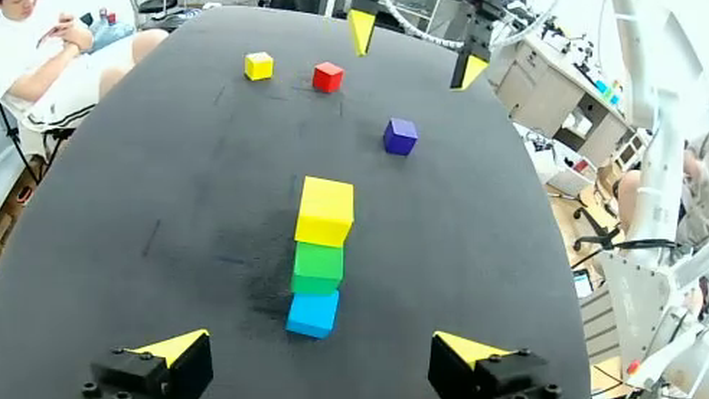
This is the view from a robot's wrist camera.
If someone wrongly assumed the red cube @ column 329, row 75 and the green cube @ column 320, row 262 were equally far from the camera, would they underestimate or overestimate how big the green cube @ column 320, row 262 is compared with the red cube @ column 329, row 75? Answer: Overestimate.
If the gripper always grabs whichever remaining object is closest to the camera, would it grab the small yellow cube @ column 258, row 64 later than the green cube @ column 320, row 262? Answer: Yes.
